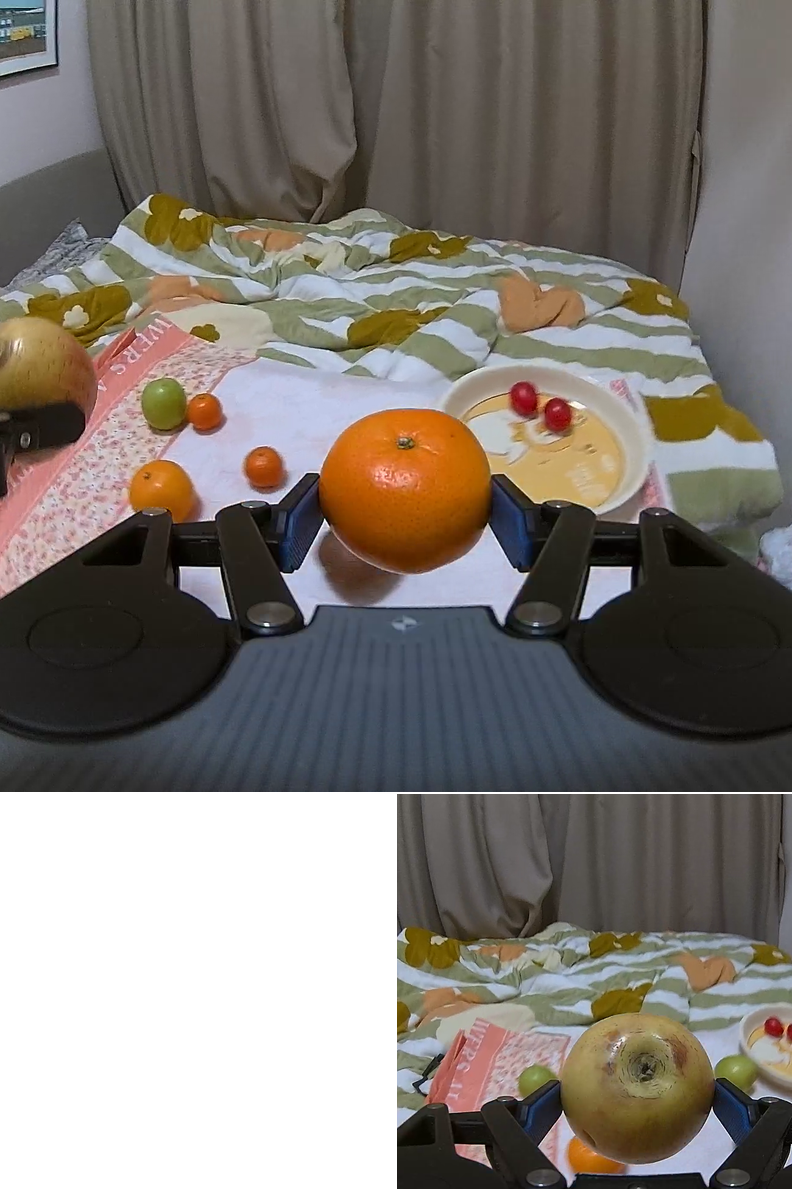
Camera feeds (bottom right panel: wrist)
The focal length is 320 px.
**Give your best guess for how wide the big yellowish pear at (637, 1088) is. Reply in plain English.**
I'd say 6.4cm.

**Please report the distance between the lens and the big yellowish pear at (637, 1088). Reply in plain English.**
It's 11.7cm away.

